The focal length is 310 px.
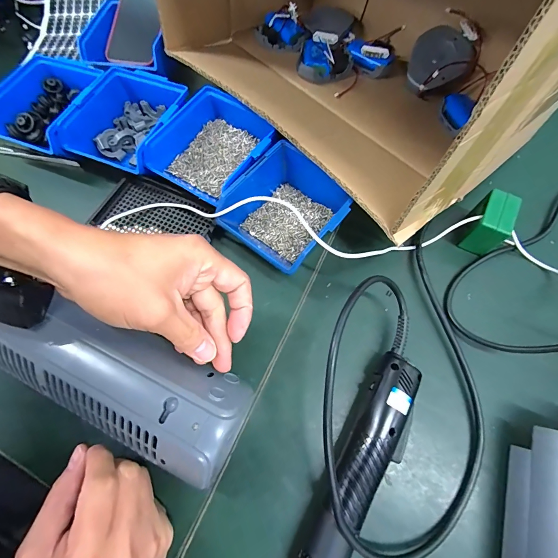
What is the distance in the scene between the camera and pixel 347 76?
43.8 cm

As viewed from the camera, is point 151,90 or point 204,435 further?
point 151,90

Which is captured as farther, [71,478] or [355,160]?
[355,160]

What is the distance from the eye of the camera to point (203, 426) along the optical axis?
22.1cm

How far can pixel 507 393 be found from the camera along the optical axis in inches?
12.06

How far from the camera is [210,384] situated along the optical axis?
0.811 ft

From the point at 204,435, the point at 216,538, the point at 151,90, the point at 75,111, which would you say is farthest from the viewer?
the point at 151,90

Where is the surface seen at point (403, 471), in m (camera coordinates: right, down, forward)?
(0.110, 0.170, 0.282)

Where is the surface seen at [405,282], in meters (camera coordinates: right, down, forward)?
(0.142, 0.003, 0.350)

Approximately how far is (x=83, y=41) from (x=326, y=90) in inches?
14.02

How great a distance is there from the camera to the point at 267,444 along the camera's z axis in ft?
0.944

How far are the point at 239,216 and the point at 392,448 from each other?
0.909 feet

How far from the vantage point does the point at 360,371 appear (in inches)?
12.31

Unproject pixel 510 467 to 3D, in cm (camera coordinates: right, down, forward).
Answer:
(20.0, 16.2, 27.5)

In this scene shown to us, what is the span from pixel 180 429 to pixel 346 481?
0.456 feet

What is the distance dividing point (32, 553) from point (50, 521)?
0.017m

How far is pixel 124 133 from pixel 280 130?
22.9cm

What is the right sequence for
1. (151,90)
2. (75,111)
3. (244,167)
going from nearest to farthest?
(244,167)
(75,111)
(151,90)

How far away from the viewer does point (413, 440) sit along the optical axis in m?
0.293

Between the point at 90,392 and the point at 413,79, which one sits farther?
the point at 413,79

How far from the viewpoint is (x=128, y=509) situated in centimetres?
22.4

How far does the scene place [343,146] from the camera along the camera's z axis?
366mm

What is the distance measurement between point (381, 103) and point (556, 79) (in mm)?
225
